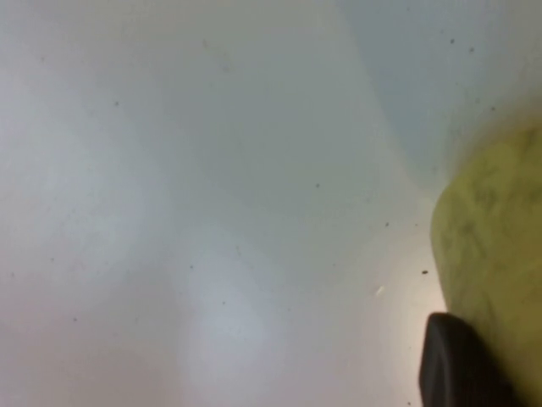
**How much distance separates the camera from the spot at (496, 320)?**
4.3 in

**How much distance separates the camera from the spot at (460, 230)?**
5.4 in

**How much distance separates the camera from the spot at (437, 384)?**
4.0 in

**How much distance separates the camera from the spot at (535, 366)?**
3.7 in

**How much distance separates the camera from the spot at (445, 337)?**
4.0 in

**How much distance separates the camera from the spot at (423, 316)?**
8.3 in

